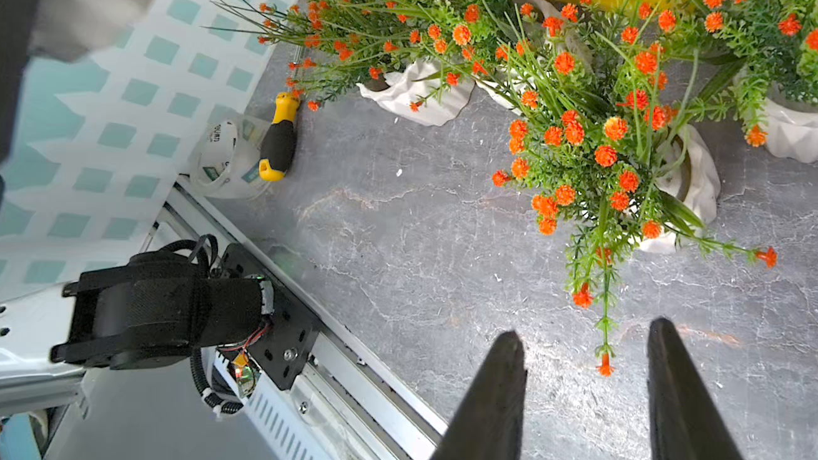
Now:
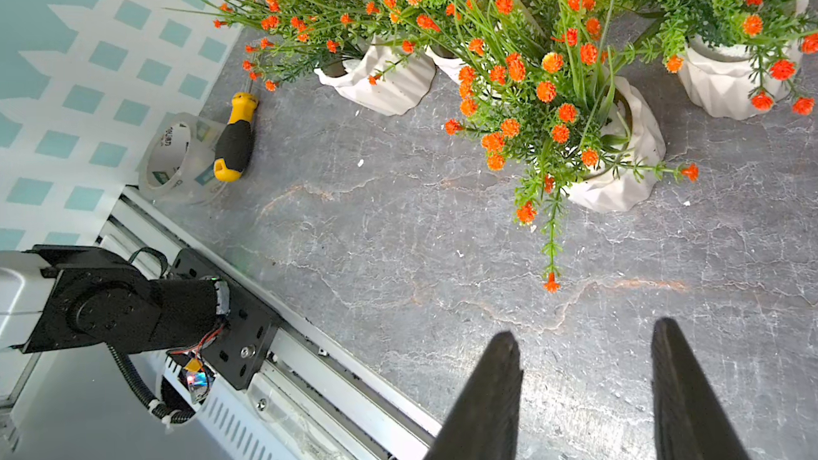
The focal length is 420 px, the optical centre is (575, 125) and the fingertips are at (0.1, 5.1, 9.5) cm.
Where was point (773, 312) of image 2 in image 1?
out of view
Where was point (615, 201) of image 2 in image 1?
[666, 247]
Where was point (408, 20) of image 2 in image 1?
[453, 52]
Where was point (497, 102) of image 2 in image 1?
[551, 160]
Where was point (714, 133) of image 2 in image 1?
[775, 175]
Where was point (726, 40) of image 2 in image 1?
[812, 100]
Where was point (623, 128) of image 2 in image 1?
[682, 180]
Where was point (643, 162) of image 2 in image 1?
[700, 214]
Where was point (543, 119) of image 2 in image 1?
[600, 182]
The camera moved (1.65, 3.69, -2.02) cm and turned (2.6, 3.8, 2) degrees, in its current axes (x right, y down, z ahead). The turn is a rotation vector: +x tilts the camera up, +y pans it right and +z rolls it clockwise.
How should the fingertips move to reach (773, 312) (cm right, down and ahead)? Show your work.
Same point in image 1: out of view, so can't triangulate
Estimated depth ~ 28.2 cm
Right of the camera ~ 13.3 cm
Down from the camera ~ 11.7 cm
From the fingertips = (right, down, depth) - fingertips = (13.3, 11.7, 28.2) - (0.1, 5.1, 9.5) = (13.2, 6.6, 18.7) cm
Between the fingers? no
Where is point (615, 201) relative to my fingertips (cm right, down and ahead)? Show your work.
Same point in image 1: (666, 247)
Lens distortion: small
Without the rotation = (666, 247) rotated by (-2.6, -3.8, -2) degrees = (643, 263)
Parallax in y = 263 - 201 = 62 px
Pixels from centre = 263 - 125 = 138 px
Depth = (focal length * move down - pixels from centre * move ahead) / parallax = (420 * 3.69 - 138 * (-2.02)) / 62 = (1549.8 - (-278.76)) / 62 = 1828.56 / 62 = 29.5 cm
Right of the camera ~ 2.8 cm
Down from the camera ~ 4.9 cm
From the fingertips = (right, down, depth) - fingertips = (2.8, 4.9, 29.5) - (0.1, 5.1, 9.5) = (2.7, -0.2, 20.0) cm
Between the fingers? no
